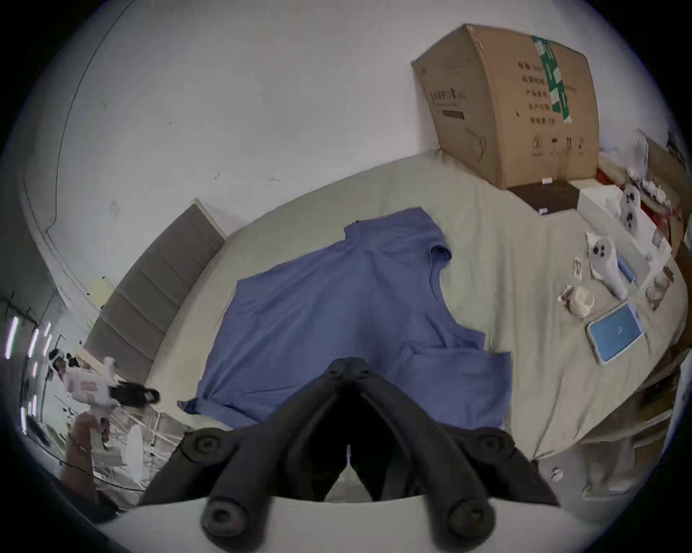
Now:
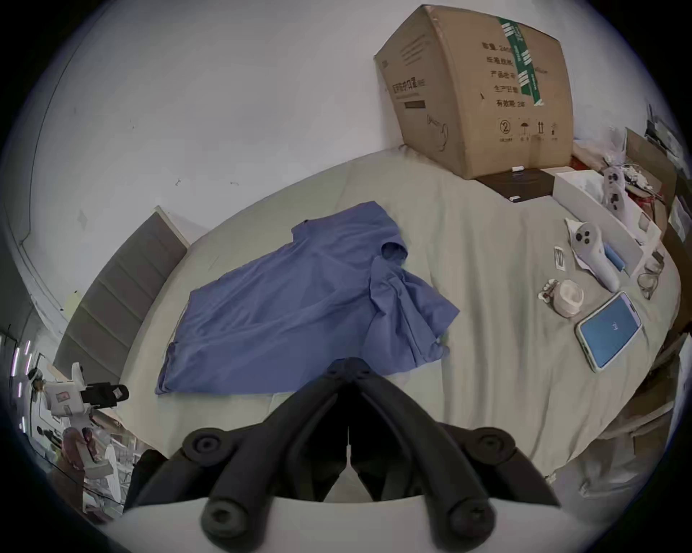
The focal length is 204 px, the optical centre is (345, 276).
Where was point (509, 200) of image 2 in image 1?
[538, 212]
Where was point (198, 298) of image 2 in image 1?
[246, 287]
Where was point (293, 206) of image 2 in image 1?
[338, 205]
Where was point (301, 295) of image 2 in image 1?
[358, 288]
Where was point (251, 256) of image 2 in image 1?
[300, 251]
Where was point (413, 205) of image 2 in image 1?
[454, 212]
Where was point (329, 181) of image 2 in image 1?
[371, 182]
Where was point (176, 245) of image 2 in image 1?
[213, 236]
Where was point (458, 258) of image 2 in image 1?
[493, 263]
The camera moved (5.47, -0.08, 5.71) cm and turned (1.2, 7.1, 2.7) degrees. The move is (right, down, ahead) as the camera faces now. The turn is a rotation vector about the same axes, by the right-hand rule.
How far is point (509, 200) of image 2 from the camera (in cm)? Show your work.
Match in image 1: (538, 212)
Lens distortion: too large to triangulate
Estimated depth ≈ 34.3 cm
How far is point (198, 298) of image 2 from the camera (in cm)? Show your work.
Match in image 1: (246, 287)
Lens distortion: too large to triangulate
Estimated depth ≈ 52.5 cm
